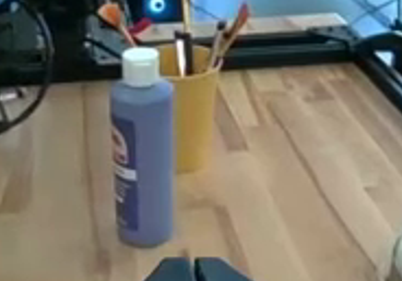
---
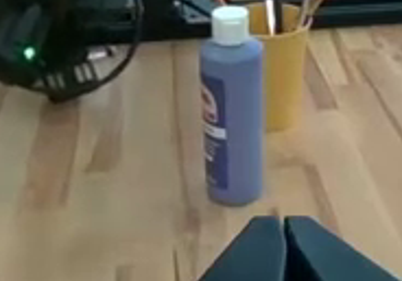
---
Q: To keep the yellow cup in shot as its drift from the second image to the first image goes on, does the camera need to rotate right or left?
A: Left.
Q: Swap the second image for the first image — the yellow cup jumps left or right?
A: Left.
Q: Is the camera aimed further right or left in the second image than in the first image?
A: Left.
